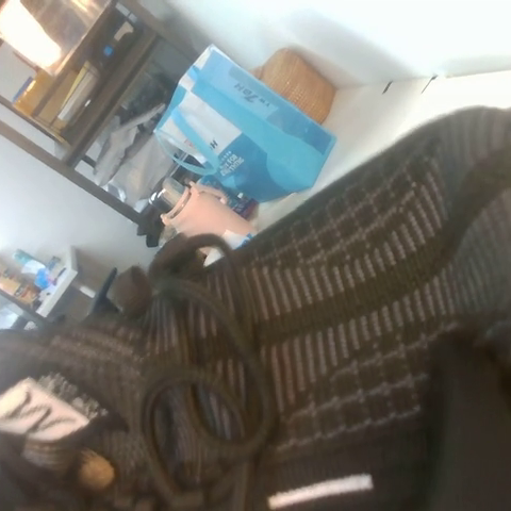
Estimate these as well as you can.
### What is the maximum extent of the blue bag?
Approximately 28.4 cm

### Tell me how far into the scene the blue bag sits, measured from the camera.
Approximately 108.5 cm

